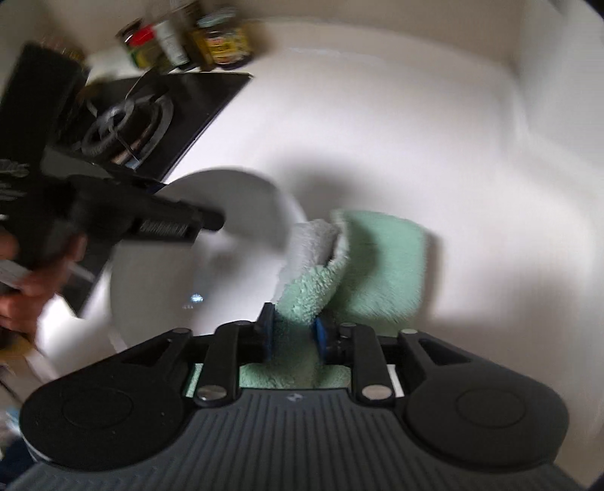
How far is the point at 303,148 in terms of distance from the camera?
0.30 meters

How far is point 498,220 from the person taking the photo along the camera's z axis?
0.22 meters

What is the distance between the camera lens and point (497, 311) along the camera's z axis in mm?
200

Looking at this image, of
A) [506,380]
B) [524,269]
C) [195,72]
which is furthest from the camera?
[195,72]

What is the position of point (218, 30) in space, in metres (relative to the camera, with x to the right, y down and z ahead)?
(-0.109, -0.347, 0.341)

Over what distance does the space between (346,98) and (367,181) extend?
127mm

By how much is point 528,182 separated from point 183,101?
49.0 centimetres

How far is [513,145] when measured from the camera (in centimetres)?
23.8

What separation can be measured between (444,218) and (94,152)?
472mm

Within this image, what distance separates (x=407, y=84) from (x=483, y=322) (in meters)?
0.29

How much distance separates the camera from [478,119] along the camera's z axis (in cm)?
25.9

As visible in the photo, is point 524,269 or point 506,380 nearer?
point 506,380

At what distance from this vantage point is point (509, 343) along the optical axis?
188mm

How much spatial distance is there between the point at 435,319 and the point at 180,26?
56.5 cm

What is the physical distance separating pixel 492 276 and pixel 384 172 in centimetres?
14.7

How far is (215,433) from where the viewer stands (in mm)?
47

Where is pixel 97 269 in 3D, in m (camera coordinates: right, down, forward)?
(-0.262, 0.025, 0.332)

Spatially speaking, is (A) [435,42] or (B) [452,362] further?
(A) [435,42]

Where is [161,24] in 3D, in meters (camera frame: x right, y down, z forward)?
(-0.218, -0.390, 0.340)

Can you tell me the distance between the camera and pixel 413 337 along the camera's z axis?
0.08 metres

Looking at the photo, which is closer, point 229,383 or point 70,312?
point 229,383

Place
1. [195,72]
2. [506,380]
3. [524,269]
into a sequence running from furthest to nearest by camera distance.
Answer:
1. [195,72]
2. [524,269]
3. [506,380]

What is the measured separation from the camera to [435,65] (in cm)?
29.9
